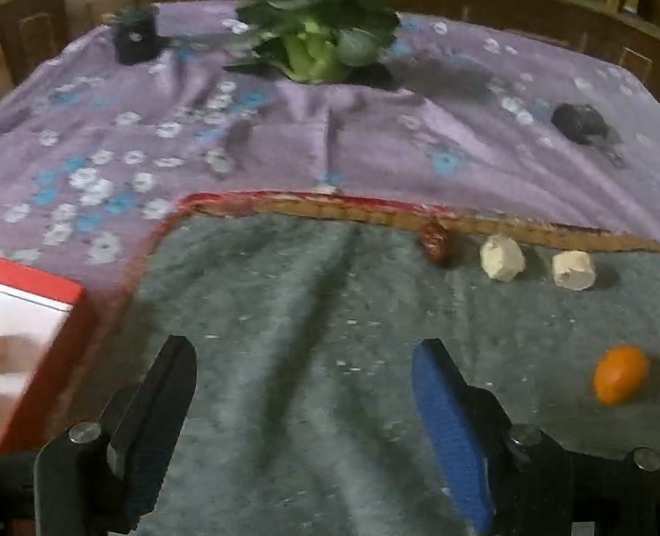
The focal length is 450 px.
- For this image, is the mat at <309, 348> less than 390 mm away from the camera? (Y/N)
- Y
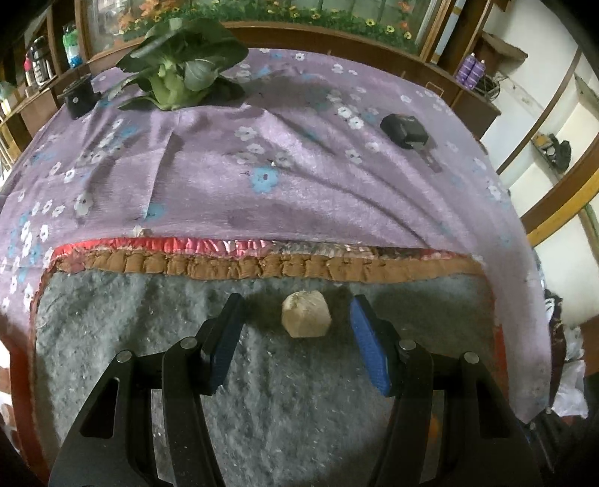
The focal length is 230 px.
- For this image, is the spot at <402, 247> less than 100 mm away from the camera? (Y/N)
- N
